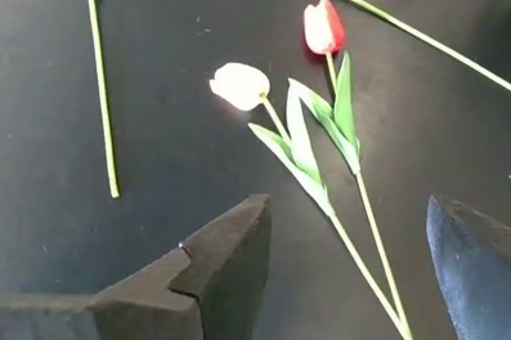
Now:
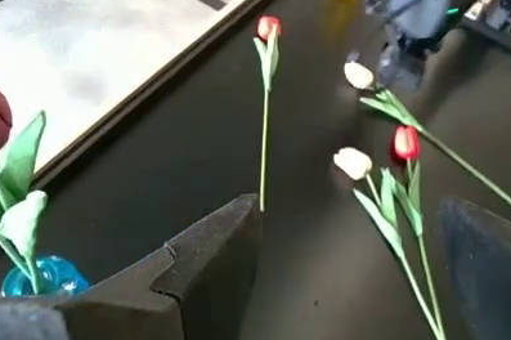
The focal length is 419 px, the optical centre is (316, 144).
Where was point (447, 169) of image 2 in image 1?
[394, 52]
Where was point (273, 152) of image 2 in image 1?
[119, 97]
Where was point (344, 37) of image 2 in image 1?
out of view
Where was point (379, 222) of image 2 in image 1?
[293, 169]
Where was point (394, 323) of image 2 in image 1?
[331, 313]
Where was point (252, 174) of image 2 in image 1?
[92, 142]
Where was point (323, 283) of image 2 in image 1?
hidden
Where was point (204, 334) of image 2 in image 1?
on the gripper
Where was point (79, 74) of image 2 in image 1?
out of view
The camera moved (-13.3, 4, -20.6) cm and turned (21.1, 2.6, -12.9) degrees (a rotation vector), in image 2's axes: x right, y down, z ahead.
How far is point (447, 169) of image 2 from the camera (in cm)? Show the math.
Same point in image 1: (394, 52)
Lens distortion: small
With the camera's turn undone = (394, 52) rotated by (-21.1, -2.6, 12.9) degrees = (375, 225)
Shift in x = 375 - 447 = -72 px
Pixels from centre = 375 - 316 = 59 px
Depth = (focal length * move right - pixels from centre * move ahead) / shift = (419 * (-13.3) - 59 * (-20.6)) / (-72) = (-5572.7 - (-1215.4)) / (-72) = -4357.3 / (-72) = 60.5 cm
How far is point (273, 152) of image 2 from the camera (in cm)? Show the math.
Same point in image 1: (119, 97)
Lens distortion: small
With the camera's turn undone = (119, 97) rotated by (-21.1, -2.6, 12.9) degrees = (92, 206)
Shift in x = 92 - 273 = -181 px
Pixels from centre = 92 - 316 = -224 px
Depth = (focal length * move right - pixels from centre * move ahead) / shift = (419 * (-13.3) - (-224) * (-20.6)) / (-181) = (-5572.7 - 4614.4) / (-181) = -10187.1 / (-181) = 56.3 cm
